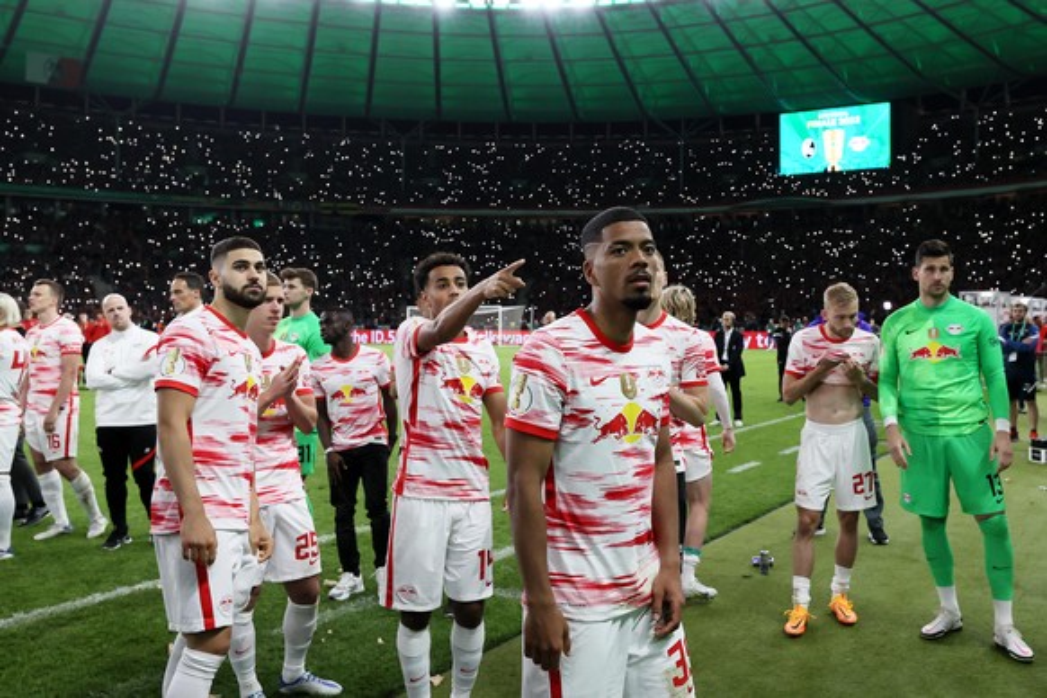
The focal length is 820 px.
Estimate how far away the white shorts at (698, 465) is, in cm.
603.5
